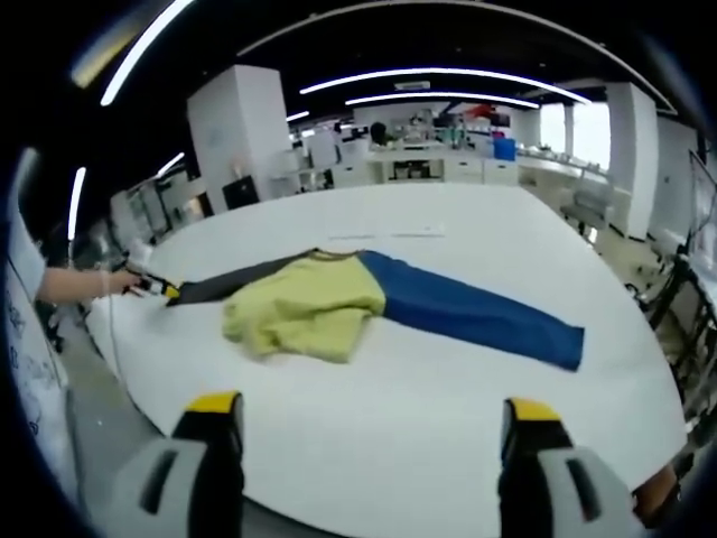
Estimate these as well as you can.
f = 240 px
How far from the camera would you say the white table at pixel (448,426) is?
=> 205 mm
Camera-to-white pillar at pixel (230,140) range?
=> 1994 mm
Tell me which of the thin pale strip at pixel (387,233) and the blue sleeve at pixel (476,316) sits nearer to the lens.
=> The blue sleeve
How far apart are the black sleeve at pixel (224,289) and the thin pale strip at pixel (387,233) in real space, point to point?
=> 428 mm
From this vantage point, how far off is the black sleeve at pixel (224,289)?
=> 487 mm
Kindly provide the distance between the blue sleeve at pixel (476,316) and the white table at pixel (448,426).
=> 164 mm
